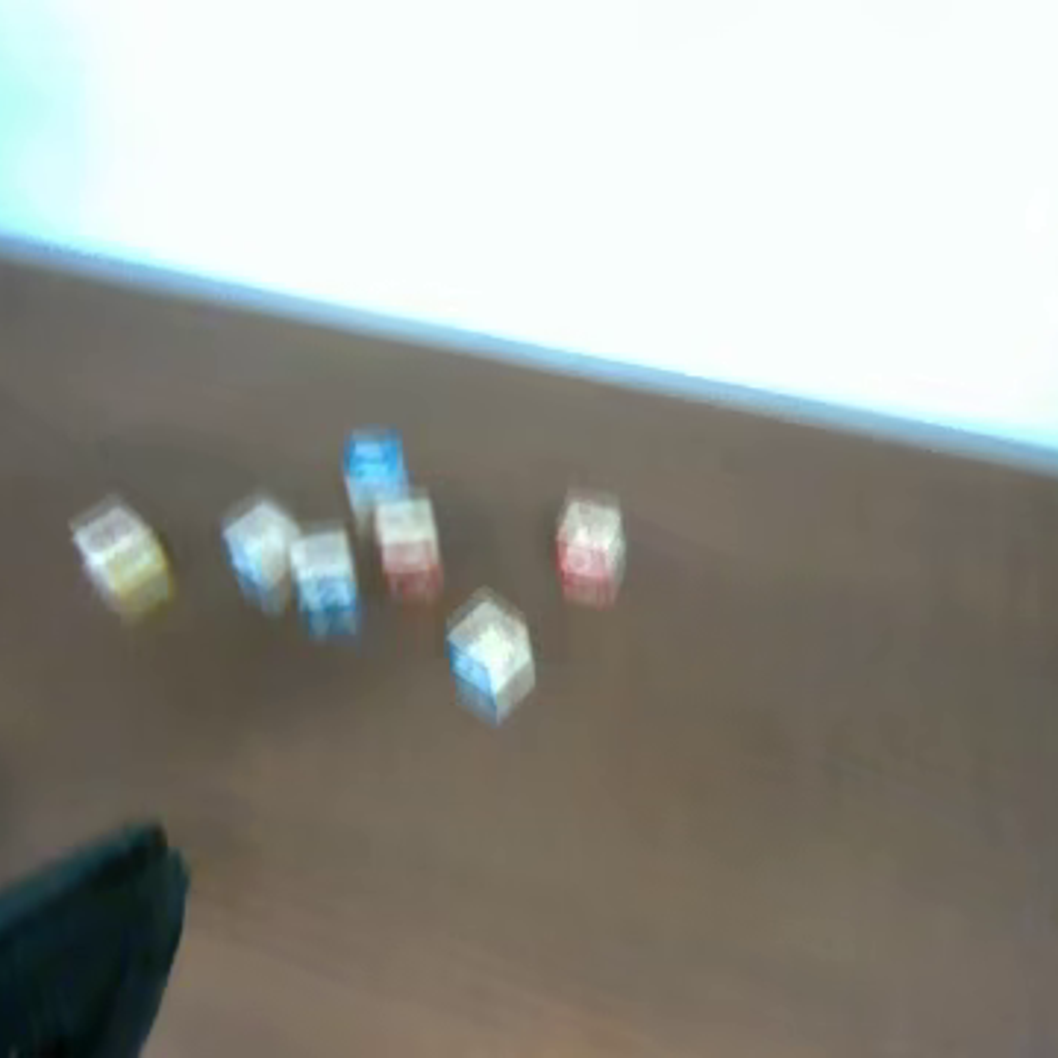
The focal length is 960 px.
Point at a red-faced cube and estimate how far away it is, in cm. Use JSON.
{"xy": [589, 518], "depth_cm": 54.6}
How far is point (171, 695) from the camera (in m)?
0.49
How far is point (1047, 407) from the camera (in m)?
0.62
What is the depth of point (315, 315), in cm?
70.4
